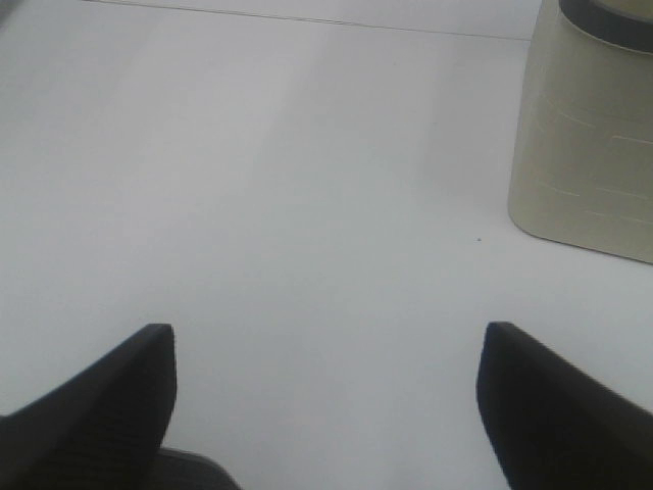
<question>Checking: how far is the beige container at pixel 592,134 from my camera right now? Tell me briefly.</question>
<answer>Its depth is about 36.7 cm.</answer>
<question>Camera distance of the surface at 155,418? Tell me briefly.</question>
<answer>The camera is 10.7 cm from the surface at 155,418.</answer>
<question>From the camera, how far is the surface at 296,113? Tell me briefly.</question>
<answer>57.1 cm or so.</answer>
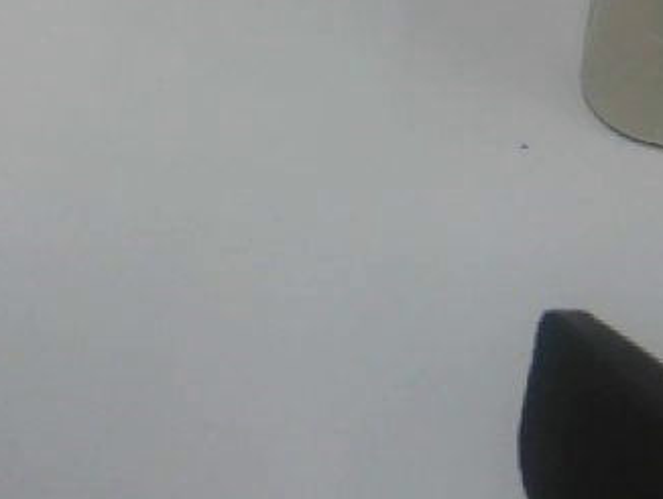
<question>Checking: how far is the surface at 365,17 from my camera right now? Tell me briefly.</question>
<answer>Its depth is about 50.4 cm.</answer>
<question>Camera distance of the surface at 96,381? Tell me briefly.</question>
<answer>The camera is 38.5 cm from the surface at 96,381.</answer>
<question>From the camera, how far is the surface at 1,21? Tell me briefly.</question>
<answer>48.1 cm or so.</answer>
